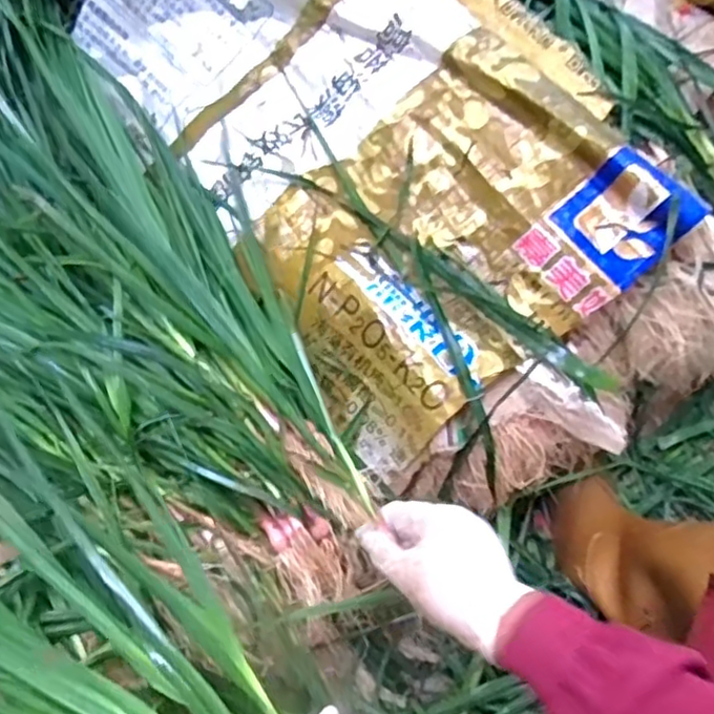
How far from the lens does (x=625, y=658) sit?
1.320 feet

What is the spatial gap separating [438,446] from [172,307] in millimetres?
263

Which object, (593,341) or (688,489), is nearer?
(593,341)

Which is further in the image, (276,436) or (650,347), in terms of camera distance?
(650,347)

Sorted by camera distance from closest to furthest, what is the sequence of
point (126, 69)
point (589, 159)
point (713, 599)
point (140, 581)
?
1. point (140, 581)
2. point (713, 599)
3. point (589, 159)
4. point (126, 69)

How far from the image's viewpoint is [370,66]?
0.707 m

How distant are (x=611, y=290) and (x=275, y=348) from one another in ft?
1.003

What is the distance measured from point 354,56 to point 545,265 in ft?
0.920

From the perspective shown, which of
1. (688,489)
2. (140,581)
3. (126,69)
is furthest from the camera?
(688,489)

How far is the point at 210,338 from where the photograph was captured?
618mm

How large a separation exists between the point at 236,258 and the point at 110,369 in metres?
0.159

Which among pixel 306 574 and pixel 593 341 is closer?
pixel 306 574

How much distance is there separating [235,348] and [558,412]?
291 mm

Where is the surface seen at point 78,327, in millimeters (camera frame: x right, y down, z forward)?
(-248, -27, 618)

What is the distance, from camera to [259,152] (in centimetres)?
68.8

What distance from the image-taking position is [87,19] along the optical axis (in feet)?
2.399

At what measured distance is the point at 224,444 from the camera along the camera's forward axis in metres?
0.602

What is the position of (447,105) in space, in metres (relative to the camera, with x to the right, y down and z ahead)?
(0.086, -0.240, 0.694)

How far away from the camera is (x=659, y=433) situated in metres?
0.912

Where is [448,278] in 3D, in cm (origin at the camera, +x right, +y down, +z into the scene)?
(8.5, -7.2, 66.8)

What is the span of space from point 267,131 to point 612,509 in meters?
0.520

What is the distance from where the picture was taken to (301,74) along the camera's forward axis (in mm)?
726

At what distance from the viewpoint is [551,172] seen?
26.48 inches
